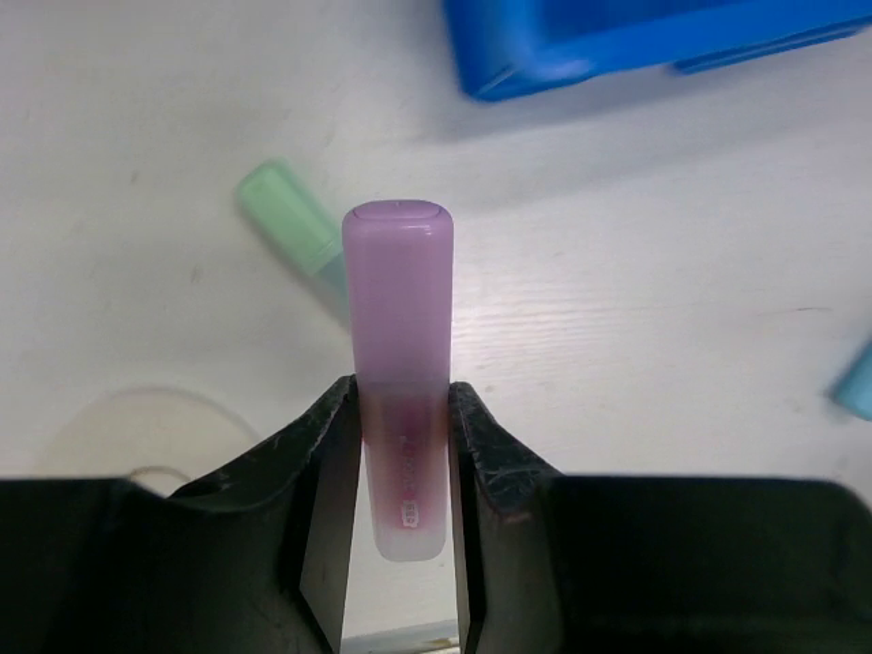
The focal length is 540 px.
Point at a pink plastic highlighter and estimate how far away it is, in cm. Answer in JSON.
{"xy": [398, 241], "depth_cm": 11.3}
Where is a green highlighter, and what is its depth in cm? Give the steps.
Location: (277, 203)
Opposite edges: (283, 255), (328, 218)
Size in pixels = √((328 - 283)² + (255 - 218)²) = 58 px
Actual size ≈ 2.4 cm
Depth = focal length · actual size / size in pixels = 540 · 2.4 / 58 = 22.3 cm
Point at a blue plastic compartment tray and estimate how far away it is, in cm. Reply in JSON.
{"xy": [515, 47], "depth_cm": 14.7}
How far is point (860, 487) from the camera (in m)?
0.305
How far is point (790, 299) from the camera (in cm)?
26.9
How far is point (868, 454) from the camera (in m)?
0.300
